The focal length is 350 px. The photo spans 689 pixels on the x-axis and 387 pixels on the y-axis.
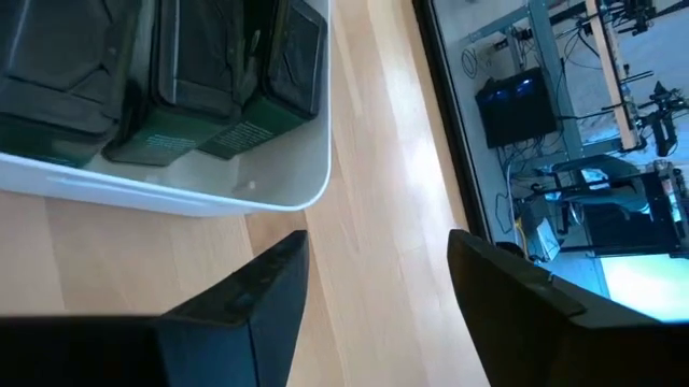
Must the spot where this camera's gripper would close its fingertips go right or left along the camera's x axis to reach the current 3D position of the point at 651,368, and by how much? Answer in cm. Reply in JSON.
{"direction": "right", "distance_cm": 3.0}

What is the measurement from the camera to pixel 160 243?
179 mm

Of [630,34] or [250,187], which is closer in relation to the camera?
[250,187]

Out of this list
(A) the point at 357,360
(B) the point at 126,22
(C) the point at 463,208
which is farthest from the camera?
(C) the point at 463,208

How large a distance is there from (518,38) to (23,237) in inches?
133.55

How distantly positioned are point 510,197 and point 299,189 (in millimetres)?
2999

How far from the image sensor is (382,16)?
37.7 cm

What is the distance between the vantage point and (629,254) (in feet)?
9.540

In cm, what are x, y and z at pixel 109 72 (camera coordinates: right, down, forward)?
(-7.2, -3.7, 10.6)

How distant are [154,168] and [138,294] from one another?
0.206 feet

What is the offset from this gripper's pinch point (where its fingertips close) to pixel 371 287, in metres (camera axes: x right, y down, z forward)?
(0.012, 0.057, 0.173)

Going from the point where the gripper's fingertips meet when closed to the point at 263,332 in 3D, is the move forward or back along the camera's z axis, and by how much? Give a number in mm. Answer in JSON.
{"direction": "back", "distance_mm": 42}

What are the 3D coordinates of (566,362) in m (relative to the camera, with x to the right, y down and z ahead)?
(0.039, 0.029, 0.060)

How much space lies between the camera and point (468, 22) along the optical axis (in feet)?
9.675

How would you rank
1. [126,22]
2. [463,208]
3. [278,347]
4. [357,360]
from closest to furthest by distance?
[278,347] < [126,22] < [357,360] < [463,208]

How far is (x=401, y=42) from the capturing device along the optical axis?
39.4 centimetres

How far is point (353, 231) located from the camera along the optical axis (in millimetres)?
281

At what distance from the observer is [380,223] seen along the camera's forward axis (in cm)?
30.6

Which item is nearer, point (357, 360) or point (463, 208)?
point (357, 360)

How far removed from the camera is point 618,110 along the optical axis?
225.9 cm

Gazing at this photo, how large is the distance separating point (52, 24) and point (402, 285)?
0.924 ft

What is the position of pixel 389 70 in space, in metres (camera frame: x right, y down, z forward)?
(0.048, -0.129, 0.365)

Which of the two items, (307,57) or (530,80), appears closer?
(307,57)

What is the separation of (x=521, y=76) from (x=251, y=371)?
9.415 ft

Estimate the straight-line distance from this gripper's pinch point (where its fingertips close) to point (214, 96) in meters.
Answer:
0.078

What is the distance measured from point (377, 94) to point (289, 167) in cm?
19.4

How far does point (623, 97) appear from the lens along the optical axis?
7.382ft
